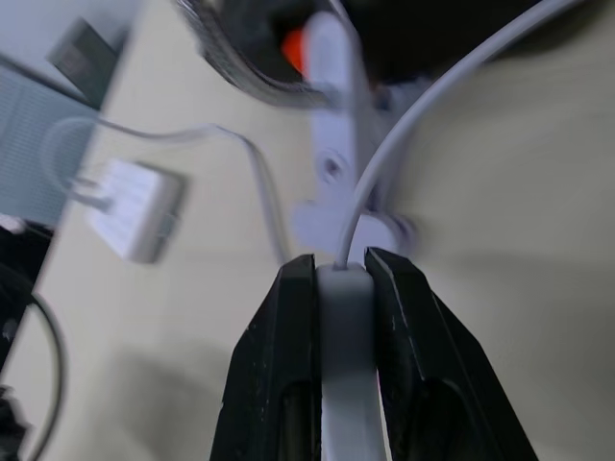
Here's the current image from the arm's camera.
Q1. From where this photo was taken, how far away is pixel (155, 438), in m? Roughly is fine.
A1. ~0.28 meters

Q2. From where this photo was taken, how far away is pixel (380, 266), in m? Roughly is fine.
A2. ~0.08 meters

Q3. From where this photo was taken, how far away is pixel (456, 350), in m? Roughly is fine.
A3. ~0.06 meters

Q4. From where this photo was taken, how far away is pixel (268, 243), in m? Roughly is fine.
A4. ~0.26 meters

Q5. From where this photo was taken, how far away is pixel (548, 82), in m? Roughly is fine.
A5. ~0.16 meters

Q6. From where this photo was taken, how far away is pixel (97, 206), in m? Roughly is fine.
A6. ~0.41 meters

